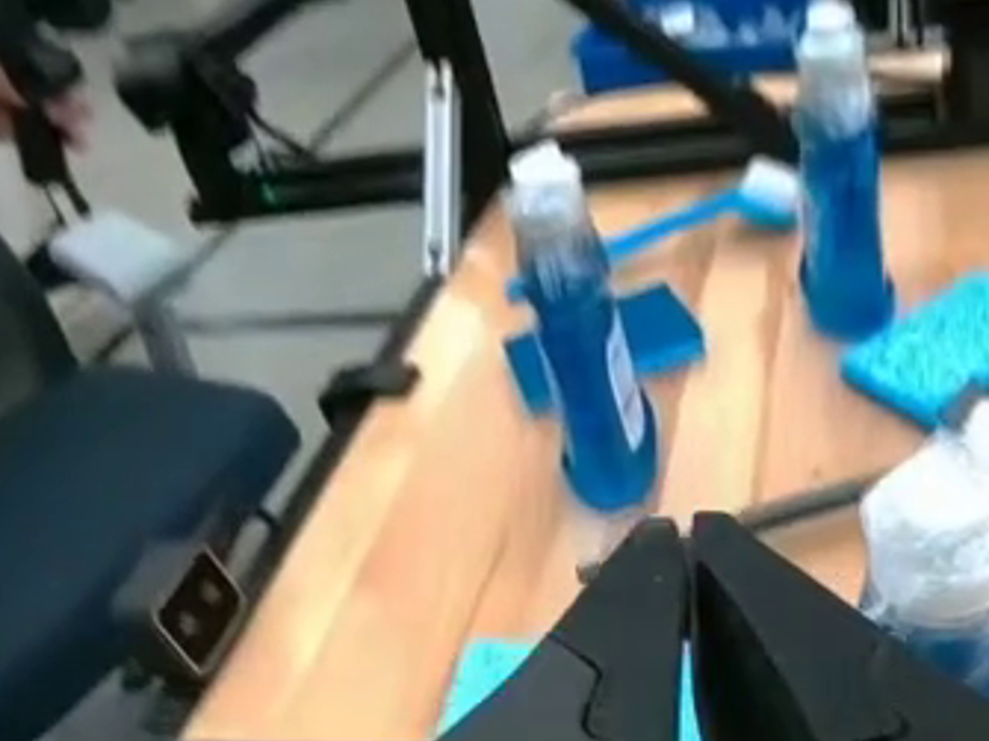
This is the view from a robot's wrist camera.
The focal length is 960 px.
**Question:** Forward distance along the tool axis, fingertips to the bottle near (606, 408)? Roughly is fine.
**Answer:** 30 centimetres

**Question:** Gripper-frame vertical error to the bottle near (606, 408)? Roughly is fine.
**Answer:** down by 10 centimetres

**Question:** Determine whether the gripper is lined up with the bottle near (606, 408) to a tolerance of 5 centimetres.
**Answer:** no

